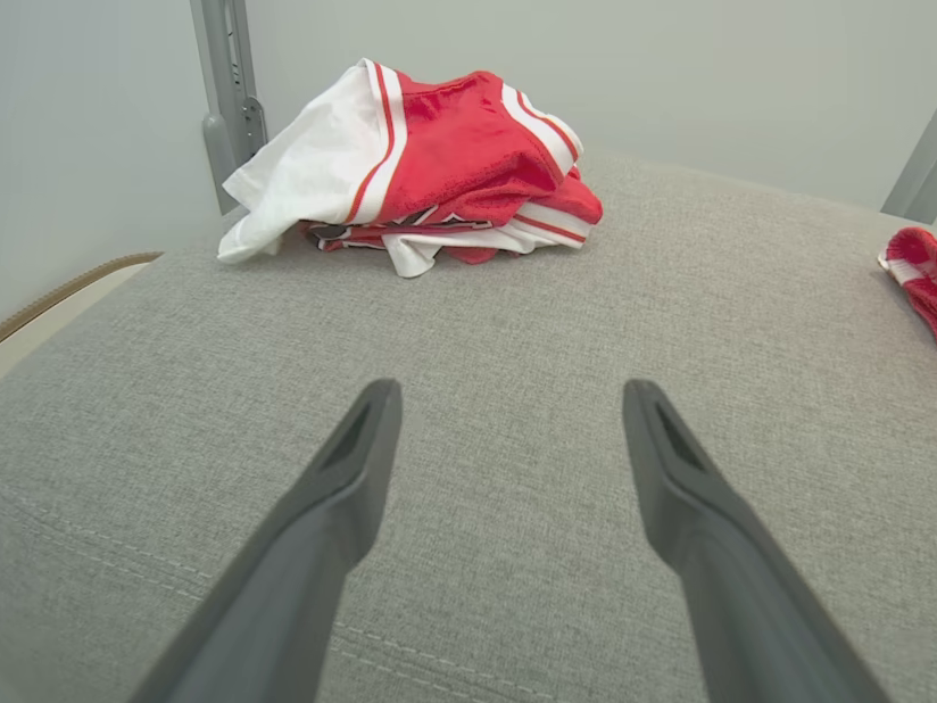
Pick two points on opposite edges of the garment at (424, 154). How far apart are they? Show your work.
Actual size ≈ 19.3 cm
Edges: (248, 163), (580, 147)
Apparent size = √((580 - 248)² + (163 - 147)²) = 332 px
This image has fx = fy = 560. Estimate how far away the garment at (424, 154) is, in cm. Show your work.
Depth = focal length · actual size / apparent size = 560 · 19.3 / 332 = 32.6 cm
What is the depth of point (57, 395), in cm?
23.9
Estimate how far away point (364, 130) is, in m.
0.312
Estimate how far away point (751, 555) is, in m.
0.068
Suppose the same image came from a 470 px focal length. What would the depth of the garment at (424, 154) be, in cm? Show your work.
Depth = focal length · actual size / apparent size = 470 · 19.3 / 332 = 27.3 cm
